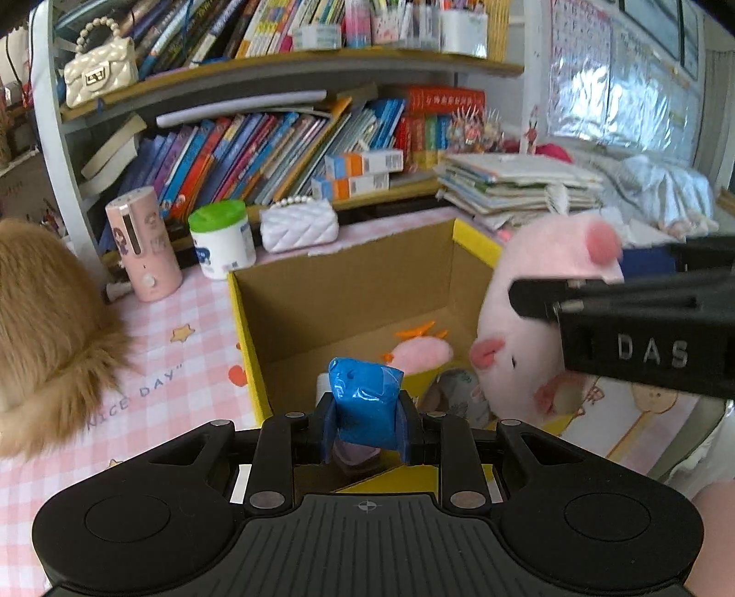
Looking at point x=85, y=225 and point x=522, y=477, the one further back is point x=85, y=225.
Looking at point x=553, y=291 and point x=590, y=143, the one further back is point x=590, y=143.
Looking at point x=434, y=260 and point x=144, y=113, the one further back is point x=144, y=113.
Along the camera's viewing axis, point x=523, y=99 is 62 cm out.
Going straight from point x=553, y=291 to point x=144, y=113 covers 67 cm.
